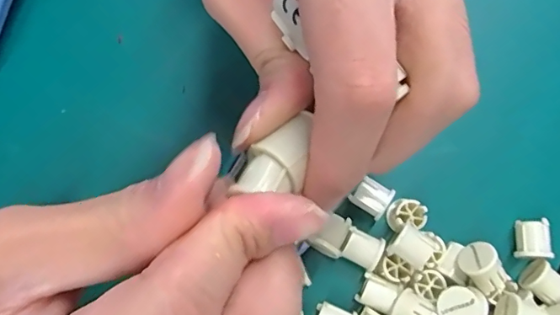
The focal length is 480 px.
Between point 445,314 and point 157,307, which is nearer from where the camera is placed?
point 157,307

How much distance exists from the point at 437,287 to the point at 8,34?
23.9 cm

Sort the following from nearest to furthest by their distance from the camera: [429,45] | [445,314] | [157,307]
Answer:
1. [157,307]
2. [429,45]
3. [445,314]

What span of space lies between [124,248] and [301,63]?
6.7 cm

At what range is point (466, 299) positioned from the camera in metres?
0.191

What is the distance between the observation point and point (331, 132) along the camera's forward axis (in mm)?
119

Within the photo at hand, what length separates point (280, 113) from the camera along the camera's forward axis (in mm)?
132

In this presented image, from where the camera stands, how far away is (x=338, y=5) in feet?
0.348

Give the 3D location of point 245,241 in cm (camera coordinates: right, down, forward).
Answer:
(-0.8, 2.0, 11.3)

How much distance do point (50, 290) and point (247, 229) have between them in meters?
0.048

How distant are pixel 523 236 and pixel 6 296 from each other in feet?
0.666

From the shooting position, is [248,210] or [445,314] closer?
[248,210]

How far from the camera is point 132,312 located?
3.82 inches

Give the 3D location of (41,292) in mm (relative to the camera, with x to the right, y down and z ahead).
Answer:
(-55, 31, 113)

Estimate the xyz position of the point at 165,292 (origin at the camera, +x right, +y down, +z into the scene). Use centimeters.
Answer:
(-2.3, 2.8, 9.9)

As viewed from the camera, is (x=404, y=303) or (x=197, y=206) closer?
(x=197, y=206)

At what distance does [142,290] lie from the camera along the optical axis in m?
0.099

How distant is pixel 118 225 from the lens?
0.113 m

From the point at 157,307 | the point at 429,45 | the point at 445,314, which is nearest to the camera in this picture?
the point at 157,307

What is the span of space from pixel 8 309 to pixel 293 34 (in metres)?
0.097

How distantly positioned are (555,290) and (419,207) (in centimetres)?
6.9

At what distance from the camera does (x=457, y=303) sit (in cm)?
19.2

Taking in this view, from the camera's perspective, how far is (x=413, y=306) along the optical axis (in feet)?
0.649
